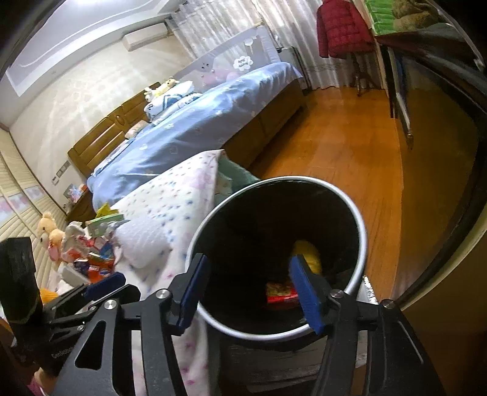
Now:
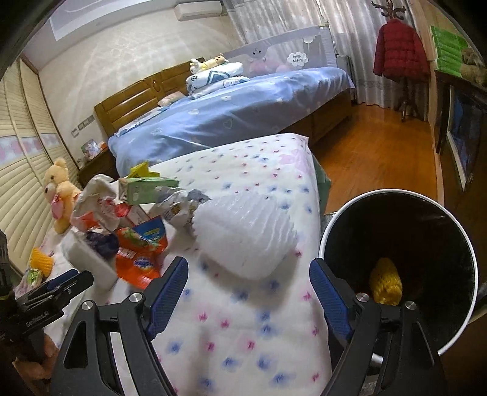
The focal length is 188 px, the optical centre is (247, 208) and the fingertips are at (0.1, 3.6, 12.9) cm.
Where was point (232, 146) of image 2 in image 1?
[161, 176]
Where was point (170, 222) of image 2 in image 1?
[114, 244]
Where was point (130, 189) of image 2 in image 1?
[92, 227]
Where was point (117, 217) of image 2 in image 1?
[87, 247]
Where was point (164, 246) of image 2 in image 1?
[114, 259]
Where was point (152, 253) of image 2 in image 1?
[107, 265]
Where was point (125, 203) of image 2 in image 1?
[92, 237]
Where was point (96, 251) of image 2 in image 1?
[81, 273]
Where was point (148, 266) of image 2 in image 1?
[108, 273]
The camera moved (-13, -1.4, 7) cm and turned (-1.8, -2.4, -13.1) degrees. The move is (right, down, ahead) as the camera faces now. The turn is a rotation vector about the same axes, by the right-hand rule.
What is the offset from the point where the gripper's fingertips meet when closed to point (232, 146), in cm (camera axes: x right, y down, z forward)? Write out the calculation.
In image 1: (161, 176)
Lens distortion: too large to triangulate
Depth ≈ 32.9 cm
Right of the camera ≈ -2.8 cm
Down from the camera ≈ -11.5 cm
Offset = (right, down, depth) - fingertips = (-2.8, -11.5, 32.9) - (0.1, 3.6, 12.9) = (-2.9, -15.1, 20.0) cm
Between the fingers? no
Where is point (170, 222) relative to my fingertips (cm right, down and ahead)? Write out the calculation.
In image 1: (114, 244)
Lens distortion: too large to triangulate
Depth ≈ 16.9 cm
Right of the camera ≈ -7.4 cm
Down from the camera ≈ 1.3 cm
Offset = (right, down, depth) - fingertips = (-7.4, 1.3, 16.9) - (0.1, 3.6, 12.9) = (-7.5, -2.3, 4.0) cm
Between the fingers? no
